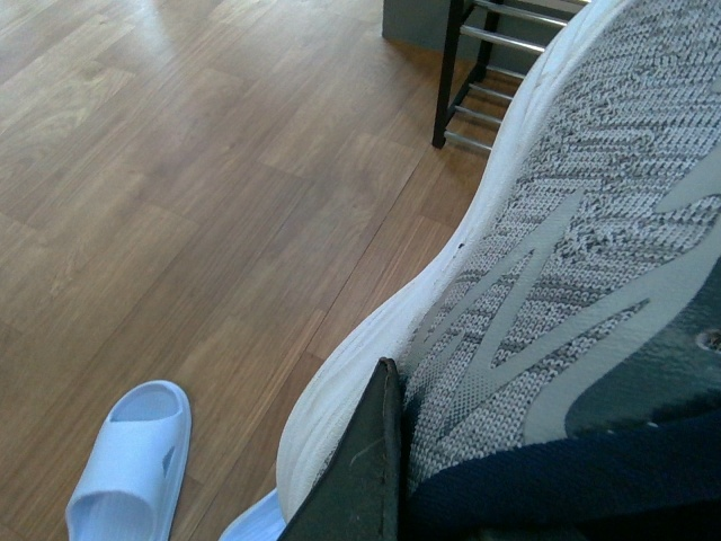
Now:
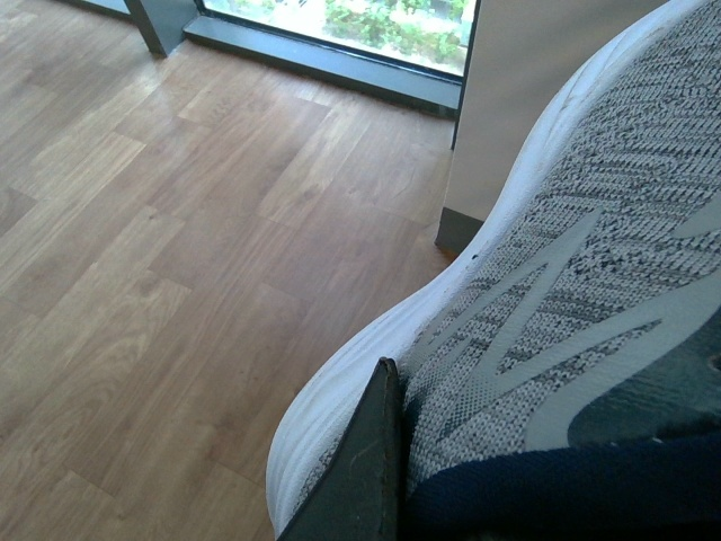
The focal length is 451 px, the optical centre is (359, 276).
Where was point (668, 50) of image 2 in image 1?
moved
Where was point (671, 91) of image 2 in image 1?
moved
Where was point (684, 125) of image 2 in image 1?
moved
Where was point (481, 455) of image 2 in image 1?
on the gripper
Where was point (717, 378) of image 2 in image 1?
on the gripper
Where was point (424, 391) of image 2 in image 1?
on the gripper
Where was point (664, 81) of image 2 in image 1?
moved
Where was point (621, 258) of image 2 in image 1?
moved
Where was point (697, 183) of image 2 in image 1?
moved
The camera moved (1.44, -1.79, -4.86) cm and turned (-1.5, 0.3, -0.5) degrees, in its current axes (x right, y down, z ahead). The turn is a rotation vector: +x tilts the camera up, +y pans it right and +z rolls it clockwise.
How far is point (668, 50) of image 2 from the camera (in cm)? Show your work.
Match in image 1: it moved, so can't triangulate
Depth by eye ≈ 12.1 cm
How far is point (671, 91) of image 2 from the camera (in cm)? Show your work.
Match in image 1: it moved, so can't triangulate
Depth by eye ≈ 10.7 cm
